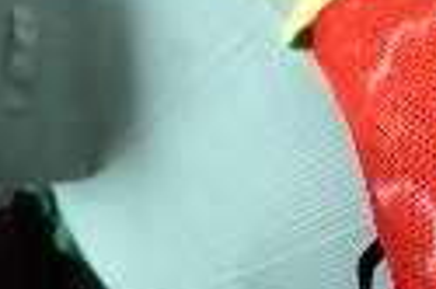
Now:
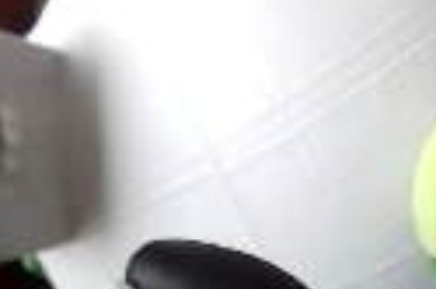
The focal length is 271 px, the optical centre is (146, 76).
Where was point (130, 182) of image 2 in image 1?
[168, 64]
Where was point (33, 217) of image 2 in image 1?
[48, 137]
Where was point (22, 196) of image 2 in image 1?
[35, 108]
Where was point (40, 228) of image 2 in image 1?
[57, 146]
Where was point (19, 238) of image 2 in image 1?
[28, 160]
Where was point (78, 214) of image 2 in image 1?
[106, 134]
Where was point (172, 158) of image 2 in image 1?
[219, 11]
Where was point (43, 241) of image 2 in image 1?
[62, 172]
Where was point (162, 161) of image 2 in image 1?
[206, 21]
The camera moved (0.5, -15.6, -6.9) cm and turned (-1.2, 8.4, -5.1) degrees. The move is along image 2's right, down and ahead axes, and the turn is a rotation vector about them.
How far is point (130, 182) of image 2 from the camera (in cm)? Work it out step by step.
In image 1: (168, 64)
Lens distortion: too large to triangulate
Depth ≈ 33.7 cm
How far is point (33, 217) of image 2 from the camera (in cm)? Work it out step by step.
In image 1: (48, 137)
Lens distortion: too large to triangulate
Depth ≈ 35.1 cm
